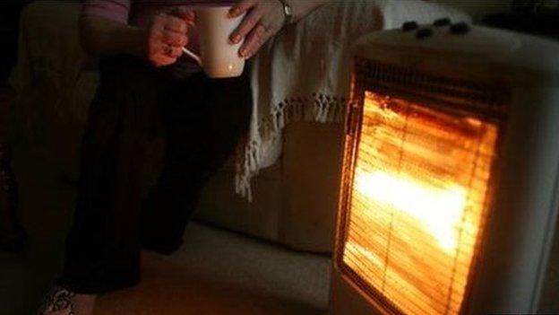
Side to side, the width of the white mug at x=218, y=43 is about 0.10 metres.
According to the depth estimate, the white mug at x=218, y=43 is 1.34 metres from the camera.
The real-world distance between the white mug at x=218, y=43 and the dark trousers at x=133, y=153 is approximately 0.30 metres.
